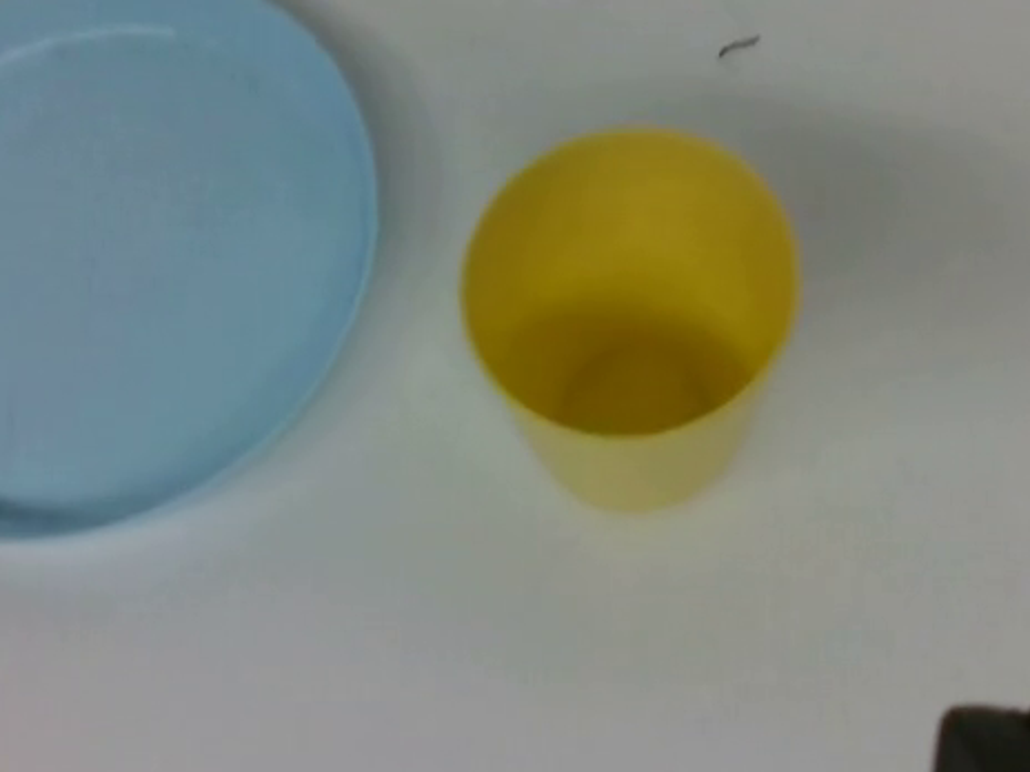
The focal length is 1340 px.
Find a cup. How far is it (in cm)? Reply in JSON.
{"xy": [629, 309], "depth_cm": 38.5}
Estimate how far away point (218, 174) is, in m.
0.43
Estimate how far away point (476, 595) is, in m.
0.38
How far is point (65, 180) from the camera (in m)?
0.44
